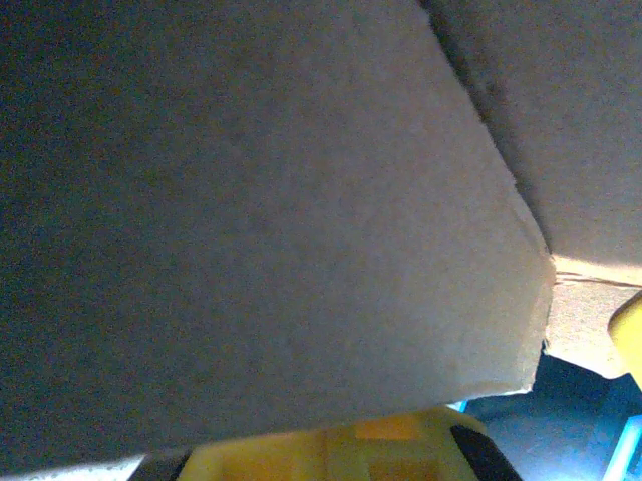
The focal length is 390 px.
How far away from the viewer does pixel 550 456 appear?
0.598 m

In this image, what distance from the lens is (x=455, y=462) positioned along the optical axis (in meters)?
0.053

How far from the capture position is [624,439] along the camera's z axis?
0.548 meters

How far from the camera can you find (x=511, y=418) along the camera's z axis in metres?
0.639

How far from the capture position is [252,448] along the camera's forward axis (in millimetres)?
58

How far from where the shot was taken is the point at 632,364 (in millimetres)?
101

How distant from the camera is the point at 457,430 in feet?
0.200

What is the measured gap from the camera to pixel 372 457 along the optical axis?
57 mm
